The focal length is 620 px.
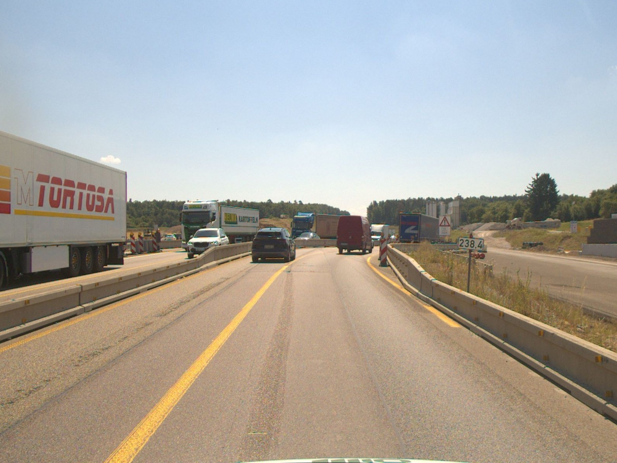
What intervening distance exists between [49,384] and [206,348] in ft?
7.18

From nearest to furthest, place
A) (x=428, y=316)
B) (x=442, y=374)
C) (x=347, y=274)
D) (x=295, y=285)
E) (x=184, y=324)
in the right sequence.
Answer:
(x=442, y=374) < (x=184, y=324) < (x=428, y=316) < (x=295, y=285) < (x=347, y=274)

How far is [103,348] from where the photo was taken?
26.5 ft

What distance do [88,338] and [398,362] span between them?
449 cm

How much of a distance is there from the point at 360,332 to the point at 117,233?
19170mm

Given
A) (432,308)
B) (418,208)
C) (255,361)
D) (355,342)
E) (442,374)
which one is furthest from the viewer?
(418,208)

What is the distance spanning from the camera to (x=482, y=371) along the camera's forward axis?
6820mm

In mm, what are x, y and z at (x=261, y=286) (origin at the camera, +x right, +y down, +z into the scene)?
(-1279, 1416, 17019)

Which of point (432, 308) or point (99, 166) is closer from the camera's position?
point (432, 308)

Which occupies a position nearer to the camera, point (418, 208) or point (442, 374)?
point (442, 374)

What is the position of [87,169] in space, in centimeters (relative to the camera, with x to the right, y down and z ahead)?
(-801, -215, 2285)

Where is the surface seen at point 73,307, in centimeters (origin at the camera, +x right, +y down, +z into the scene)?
(-424, 131, 1140)

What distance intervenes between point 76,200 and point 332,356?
54.3 feet

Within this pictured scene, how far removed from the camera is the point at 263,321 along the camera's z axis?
1050cm

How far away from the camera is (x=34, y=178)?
60.7ft

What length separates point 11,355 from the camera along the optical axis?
7805 mm

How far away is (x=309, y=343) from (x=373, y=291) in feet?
24.6

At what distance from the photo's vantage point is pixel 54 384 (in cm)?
624

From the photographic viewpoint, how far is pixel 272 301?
527 inches

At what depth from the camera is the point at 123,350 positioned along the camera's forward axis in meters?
8.01

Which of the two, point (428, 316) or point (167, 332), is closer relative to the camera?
point (167, 332)

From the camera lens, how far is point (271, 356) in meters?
7.52

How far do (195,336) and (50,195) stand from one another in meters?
12.6
